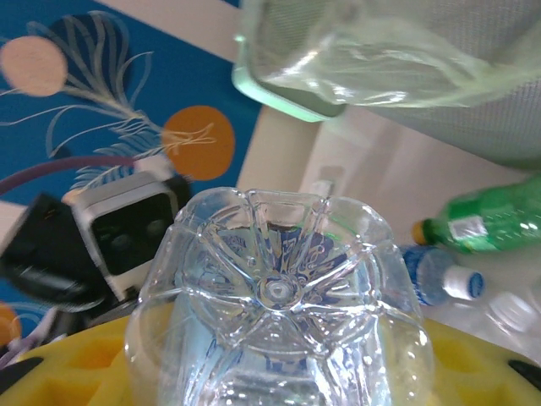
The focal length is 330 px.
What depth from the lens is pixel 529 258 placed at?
0.999 ft

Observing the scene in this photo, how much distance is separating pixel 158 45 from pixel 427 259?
624 mm

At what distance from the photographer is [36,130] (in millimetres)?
613

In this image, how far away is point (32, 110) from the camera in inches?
23.85

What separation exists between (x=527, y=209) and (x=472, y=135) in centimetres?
7.7

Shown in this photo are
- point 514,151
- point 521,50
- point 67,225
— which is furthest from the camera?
point 514,151

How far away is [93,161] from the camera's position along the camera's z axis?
0.65m

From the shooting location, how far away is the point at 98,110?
0.64m

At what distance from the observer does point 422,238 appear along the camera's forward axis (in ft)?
1.22

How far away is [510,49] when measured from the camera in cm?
17.2

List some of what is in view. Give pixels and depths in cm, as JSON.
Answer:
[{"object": "green bottle", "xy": [490, 224], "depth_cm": 29.4}]

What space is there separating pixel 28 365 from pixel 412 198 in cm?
46.5

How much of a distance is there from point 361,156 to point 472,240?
302 mm

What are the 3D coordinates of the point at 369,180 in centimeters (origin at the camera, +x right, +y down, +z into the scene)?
(16.6, -3.7, 54.7)

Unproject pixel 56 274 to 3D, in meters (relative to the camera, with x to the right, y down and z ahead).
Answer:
(-0.139, 0.047, 0.215)

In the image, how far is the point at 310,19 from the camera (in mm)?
336

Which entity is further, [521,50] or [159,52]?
[159,52]

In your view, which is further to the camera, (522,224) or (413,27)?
(522,224)
